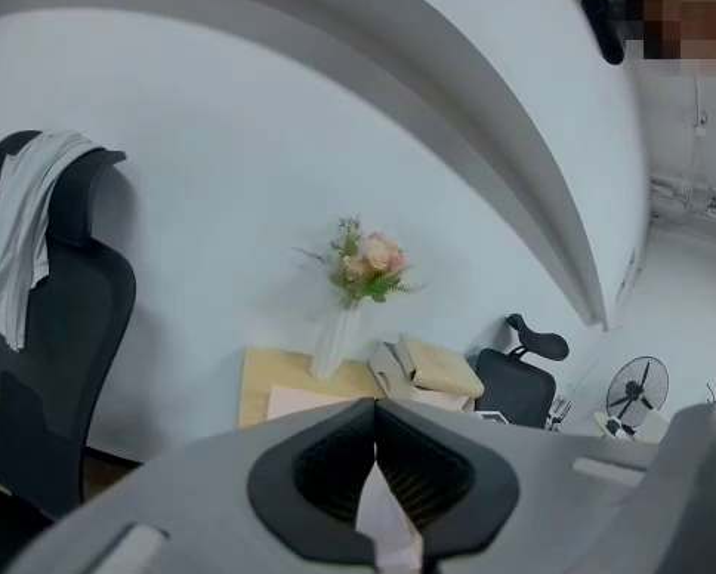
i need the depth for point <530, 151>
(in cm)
roughly 45.8 cm
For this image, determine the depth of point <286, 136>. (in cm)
roughly 38.5 cm
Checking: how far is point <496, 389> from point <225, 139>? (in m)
roughly 1.148 m
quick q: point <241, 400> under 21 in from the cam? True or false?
true
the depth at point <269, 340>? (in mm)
roughly 530 mm
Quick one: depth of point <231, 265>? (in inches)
roughly 17.3 in
